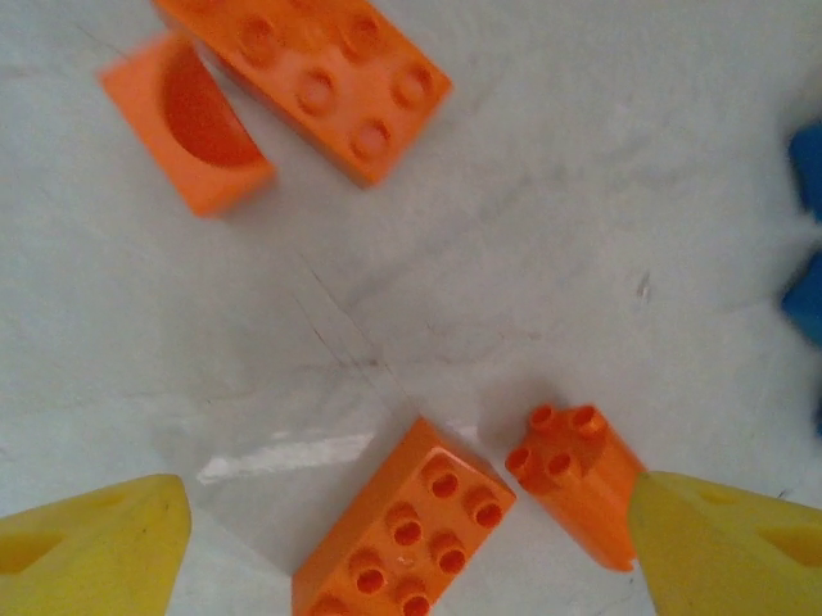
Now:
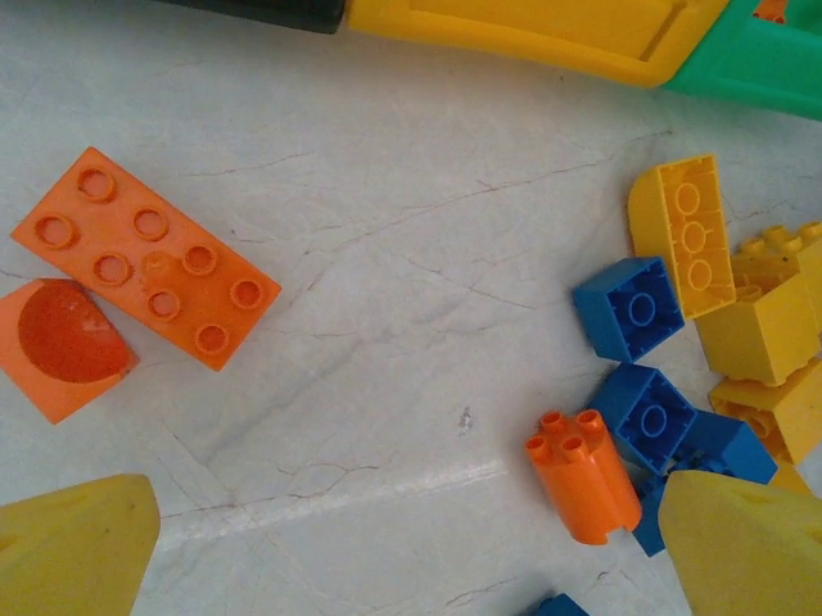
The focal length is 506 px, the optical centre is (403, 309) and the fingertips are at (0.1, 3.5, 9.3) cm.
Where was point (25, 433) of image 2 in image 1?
[157, 239]
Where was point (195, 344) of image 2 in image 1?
[347, 146]
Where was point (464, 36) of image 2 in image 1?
out of view
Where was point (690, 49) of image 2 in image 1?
out of view
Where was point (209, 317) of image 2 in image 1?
[367, 112]
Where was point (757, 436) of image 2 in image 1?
out of view
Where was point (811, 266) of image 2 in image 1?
out of view
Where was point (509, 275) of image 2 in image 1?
[712, 110]
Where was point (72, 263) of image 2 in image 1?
[214, 27]
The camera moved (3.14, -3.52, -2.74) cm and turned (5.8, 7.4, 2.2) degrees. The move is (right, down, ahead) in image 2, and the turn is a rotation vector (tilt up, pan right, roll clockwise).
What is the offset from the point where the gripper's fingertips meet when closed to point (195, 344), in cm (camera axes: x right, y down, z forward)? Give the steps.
Same point in image 1: (347, 146)
Lens distortion: small
Corrected for the turn = (347, 146) rotated by (-5.8, -7.4, -2.2) degrees = (277, 201)
Shift in y = 201 − 344 = -143 px
Pixels from centre = 201 − 309 = -108 px
Depth = (focal length × move down − pixels from centre × move ahead) / shift = (506 × (-3.52) − (-108) × (-2.74)) / (-143) = (-1781.12 − 295.92) / (-143) = -2077.04 / (-143) = 14.5 cm
Right of the camera = (x − centre x) × depth / focal length = (195 − 403) × 14.5 / 506 = -6.0 cm
Down from the camera = (y − centre y) × depth / focal length = (344 − 309) × 14.5 / 506 = 1.0 cm
From the fingertips = (right, down, depth) − fingertips = (-6.0, 1.0, 14.5) − (0.1, 3.5, 9.3) = (-6.1, -2.5, 5.2) cm
Between the fingers? no
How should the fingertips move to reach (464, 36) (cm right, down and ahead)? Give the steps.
Same point in image 1: out of view, so can't triangulate
Depth ≈ 15.3 cm
Right of the camera ≈ 1.9 cm
Down from the camera ≈ -8.4 cm
From the fingertips = (right, down, depth) − fingertips = (1.9, -8.4, 15.3) − (0.1, 3.5, 9.3) = (1.8, -11.9, 6.0) cm
Between the fingers? no
